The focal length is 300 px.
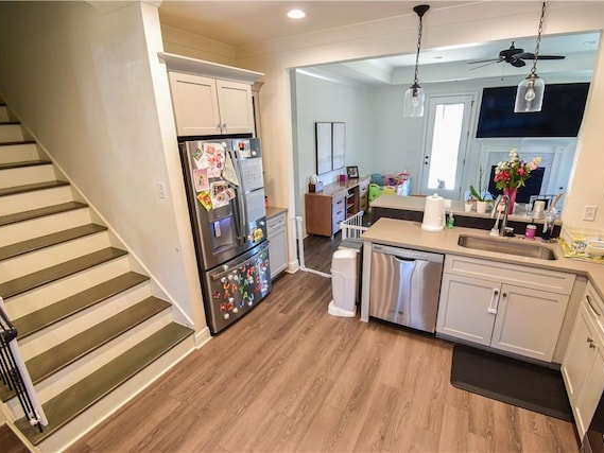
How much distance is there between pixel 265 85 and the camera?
3255mm

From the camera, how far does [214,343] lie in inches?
103

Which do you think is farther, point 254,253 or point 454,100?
point 454,100

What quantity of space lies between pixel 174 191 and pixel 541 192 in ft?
21.1

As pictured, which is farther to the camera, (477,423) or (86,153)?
(86,153)

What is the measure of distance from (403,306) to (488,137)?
473 centimetres

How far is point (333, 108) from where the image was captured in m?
5.49

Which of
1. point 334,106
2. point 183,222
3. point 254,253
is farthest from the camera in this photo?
point 334,106

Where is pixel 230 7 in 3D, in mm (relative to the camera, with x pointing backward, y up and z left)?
(-2218, 1582, 512)

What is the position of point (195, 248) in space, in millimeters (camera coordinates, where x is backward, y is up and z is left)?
(-2430, -176, 834)

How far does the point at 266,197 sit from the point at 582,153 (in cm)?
288

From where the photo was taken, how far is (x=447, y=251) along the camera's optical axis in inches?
87.3

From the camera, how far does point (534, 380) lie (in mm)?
2071

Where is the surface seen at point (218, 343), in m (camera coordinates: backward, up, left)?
(-2.62, -1.00, 0.71)

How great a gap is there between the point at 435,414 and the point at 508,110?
5505 millimetres

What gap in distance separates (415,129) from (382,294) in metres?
4.95

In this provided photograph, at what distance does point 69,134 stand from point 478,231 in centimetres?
358

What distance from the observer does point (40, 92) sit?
263cm

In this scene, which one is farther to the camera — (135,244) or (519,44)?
(519,44)

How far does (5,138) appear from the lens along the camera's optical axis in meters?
2.87

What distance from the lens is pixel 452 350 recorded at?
2399mm

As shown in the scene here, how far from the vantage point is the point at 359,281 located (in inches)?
114

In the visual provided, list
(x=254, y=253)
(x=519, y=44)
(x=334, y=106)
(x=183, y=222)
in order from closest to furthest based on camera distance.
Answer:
1. (x=183, y=222)
2. (x=254, y=253)
3. (x=519, y=44)
4. (x=334, y=106)
